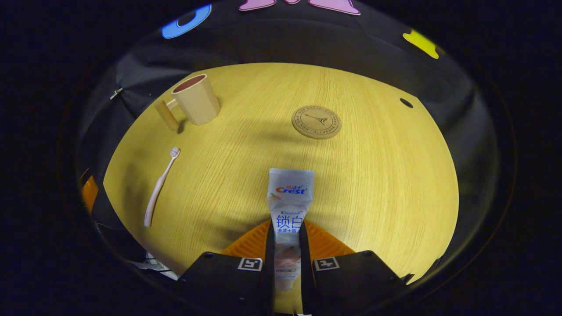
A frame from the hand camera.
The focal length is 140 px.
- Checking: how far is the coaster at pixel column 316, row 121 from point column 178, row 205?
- 28.1 cm.
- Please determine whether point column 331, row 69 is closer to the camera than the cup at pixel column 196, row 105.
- Nope.
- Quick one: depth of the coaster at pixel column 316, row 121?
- 23.9 cm.
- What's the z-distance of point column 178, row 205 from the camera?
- 16.3 cm.
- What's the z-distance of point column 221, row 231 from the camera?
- 14.7 cm.
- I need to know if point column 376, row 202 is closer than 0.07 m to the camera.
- Nope.
